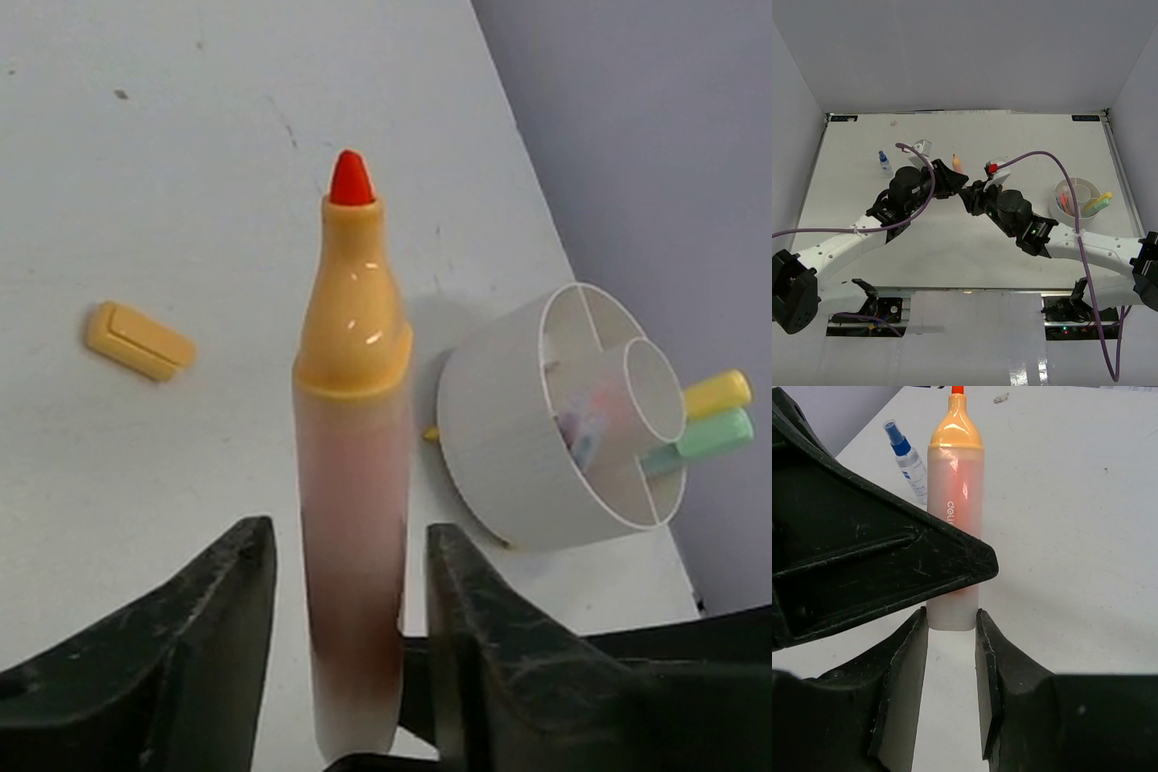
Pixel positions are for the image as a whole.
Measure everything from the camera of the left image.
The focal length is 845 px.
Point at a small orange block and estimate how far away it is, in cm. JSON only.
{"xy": [135, 342], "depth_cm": 36.5}
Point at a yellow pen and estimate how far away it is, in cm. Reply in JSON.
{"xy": [712, 389], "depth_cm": 51.2}
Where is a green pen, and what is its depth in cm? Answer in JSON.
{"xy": [707, 436], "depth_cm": 50.1}
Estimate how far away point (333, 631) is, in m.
0.138
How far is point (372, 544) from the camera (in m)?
0.126
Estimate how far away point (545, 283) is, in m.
0.661
